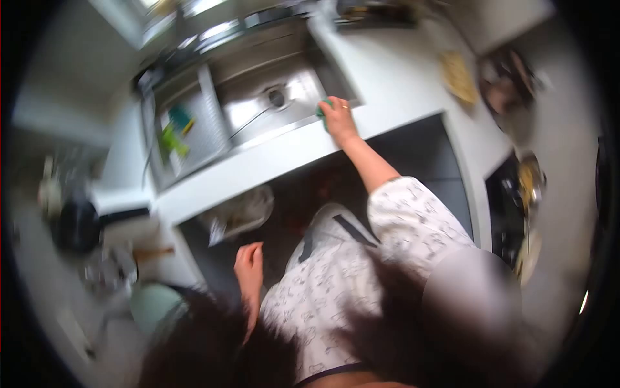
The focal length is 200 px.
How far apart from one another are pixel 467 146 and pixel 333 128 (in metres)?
0.550

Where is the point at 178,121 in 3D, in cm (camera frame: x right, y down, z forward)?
(-45.5, -21.6, 57.0)

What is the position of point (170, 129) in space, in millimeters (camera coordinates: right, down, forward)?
(-486, -187, 564)

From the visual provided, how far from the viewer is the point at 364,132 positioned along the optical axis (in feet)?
1.816

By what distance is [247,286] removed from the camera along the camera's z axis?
382 millimetres

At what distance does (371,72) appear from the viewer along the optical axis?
52.2 centimetres

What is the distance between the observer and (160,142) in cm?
55.3

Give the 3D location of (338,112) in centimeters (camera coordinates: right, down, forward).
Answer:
(7.4, -17.1, 46.5)

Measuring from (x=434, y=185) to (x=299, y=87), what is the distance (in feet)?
2.788

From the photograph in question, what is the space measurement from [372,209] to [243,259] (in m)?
0.314

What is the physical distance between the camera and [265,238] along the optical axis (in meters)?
1.203

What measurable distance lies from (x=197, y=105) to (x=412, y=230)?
28.12 inches

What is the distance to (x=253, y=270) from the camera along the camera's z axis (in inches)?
16.26

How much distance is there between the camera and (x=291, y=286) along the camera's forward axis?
0.353 meters

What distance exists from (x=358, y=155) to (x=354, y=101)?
221 millimetres

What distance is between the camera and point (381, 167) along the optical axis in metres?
0.381

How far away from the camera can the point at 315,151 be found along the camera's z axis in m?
0.521
